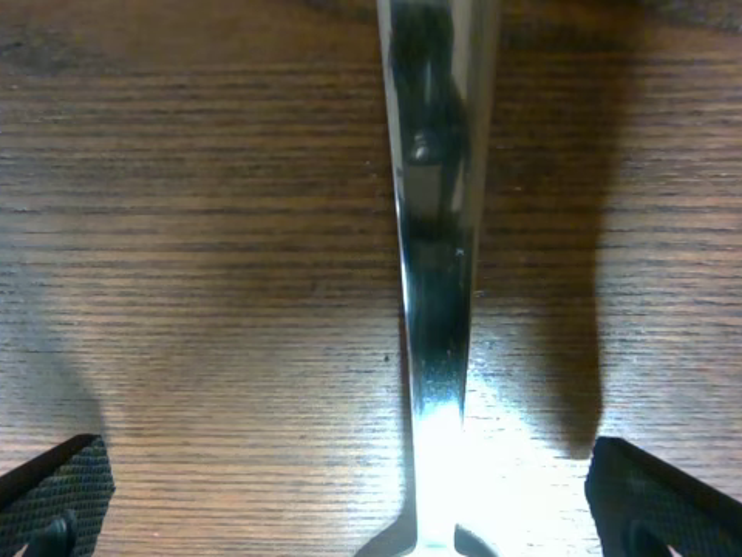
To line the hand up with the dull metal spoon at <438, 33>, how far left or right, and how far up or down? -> The offset is 13 millimetres right and 73 millimetres up.
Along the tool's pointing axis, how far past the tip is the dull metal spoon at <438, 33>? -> Approximately 6 millimetres.
